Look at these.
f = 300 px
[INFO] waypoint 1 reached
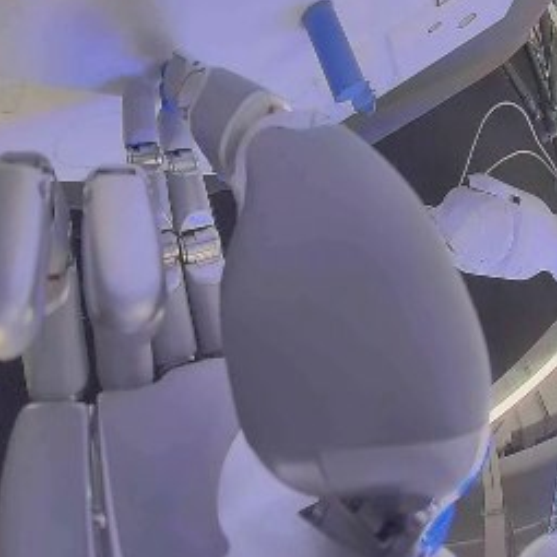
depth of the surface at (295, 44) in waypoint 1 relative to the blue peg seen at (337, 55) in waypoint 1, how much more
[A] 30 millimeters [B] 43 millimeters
[B] 43 millimeters

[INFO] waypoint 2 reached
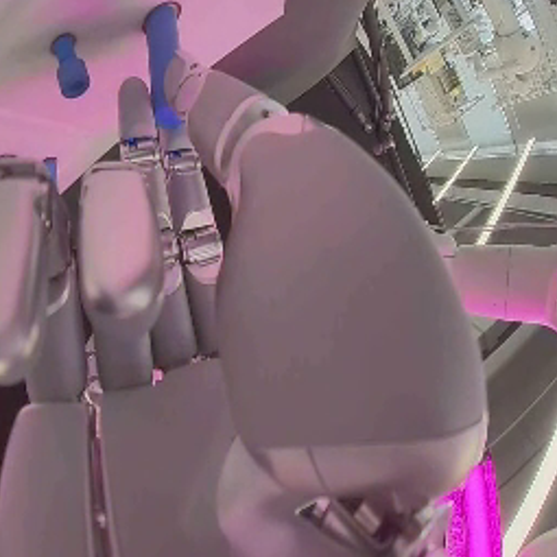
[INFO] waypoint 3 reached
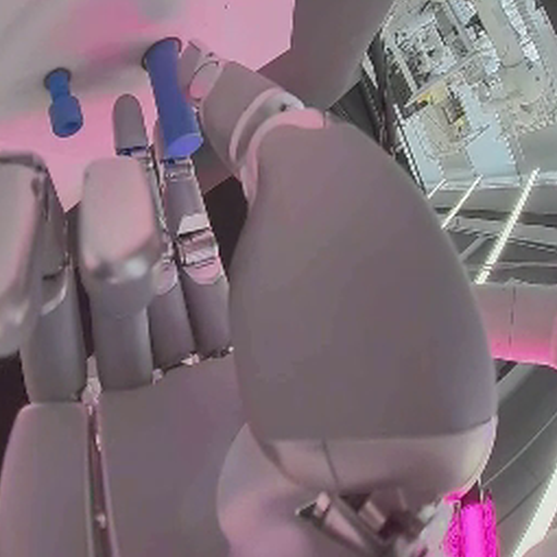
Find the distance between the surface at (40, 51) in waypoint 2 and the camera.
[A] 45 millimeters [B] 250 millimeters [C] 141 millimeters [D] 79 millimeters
[D] 79 millimeters

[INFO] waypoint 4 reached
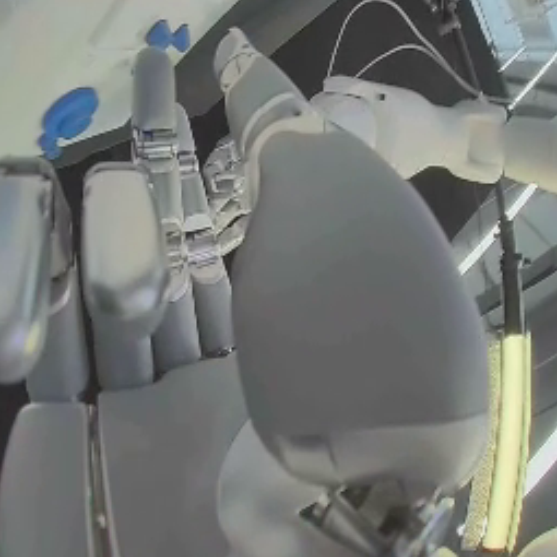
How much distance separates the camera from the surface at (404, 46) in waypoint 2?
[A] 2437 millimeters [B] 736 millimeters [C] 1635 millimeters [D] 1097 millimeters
[A] 2437 millimeters

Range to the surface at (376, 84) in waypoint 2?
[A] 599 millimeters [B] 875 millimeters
[A] 599 millimeters

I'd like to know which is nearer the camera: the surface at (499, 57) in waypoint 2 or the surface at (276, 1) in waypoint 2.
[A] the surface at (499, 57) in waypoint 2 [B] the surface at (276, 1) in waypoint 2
[B] the surface at (276, 1) in waypoint 2

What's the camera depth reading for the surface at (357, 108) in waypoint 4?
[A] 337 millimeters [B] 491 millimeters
[A] 337 millimeters

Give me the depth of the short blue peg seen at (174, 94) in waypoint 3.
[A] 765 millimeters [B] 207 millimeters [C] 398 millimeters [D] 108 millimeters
[D] 108 millimeters

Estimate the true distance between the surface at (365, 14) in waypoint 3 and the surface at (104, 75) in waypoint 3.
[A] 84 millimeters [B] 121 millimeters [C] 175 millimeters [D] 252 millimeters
[D] 252 millimeters

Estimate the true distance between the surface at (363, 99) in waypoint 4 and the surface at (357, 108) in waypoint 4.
20 millimeters

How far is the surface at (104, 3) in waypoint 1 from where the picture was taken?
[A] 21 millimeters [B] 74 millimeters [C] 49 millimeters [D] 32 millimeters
[B] 74 millimeters

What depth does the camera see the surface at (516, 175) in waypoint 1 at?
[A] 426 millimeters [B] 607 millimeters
[B] 607 millimeters

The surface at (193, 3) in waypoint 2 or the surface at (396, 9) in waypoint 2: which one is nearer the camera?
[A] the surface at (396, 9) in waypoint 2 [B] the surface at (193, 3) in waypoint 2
[B] the surface at (193, 3) in waypoint 2

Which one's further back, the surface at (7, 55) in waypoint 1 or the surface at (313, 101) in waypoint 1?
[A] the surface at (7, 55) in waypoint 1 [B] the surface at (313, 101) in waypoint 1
[B] the surface at (313, 101) in waypoint 1

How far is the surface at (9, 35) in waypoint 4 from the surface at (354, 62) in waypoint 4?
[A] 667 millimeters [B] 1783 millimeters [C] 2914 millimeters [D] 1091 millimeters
[A] 667 millimeters

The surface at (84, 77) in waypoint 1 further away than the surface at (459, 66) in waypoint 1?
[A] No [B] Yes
[A] No

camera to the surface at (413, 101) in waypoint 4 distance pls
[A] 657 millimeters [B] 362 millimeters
[B] 362 millimeters

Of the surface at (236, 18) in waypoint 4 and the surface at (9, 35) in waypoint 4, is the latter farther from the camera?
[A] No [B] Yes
[A] No

